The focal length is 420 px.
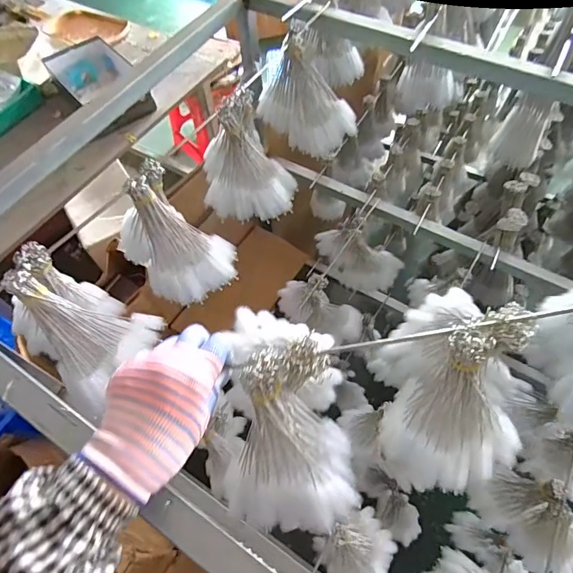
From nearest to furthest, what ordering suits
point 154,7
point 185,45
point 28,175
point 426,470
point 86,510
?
1. point 86,510
2. point 426,470
3. point 28,175
4. point 185,45
5. point 154,7

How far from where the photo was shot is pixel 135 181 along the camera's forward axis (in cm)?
55.6

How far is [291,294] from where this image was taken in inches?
41.77

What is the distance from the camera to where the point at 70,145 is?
2.010 feet

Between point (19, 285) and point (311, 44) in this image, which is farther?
point (311, 44)

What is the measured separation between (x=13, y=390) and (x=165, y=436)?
0.627 feet

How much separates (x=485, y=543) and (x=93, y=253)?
1496mm

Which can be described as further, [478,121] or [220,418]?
[478,121]

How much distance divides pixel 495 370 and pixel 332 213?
2.497ft

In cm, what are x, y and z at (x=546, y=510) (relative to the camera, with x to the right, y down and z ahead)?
(43.3, 37.3, 69.8)

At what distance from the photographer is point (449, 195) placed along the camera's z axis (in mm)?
1104

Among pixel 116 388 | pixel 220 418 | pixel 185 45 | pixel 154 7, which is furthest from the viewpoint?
pixel 154 7

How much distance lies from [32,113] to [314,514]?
54.44 inches

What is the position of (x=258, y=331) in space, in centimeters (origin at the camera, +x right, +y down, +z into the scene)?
(-3.6, 5.7, 54.0)

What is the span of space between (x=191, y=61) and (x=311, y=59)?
63.3 centimetres

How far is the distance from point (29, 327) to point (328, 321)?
25.72 inches

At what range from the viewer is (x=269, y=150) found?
1085 millimetres

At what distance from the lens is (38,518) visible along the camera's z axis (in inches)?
10.89

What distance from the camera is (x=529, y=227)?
1183mm

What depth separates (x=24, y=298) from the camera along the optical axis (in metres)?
0.480

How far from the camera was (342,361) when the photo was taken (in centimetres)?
127.3

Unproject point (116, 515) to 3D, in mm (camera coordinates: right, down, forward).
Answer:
(-118, 159, 294)

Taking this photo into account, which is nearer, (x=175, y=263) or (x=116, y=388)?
(x=116, y=388)
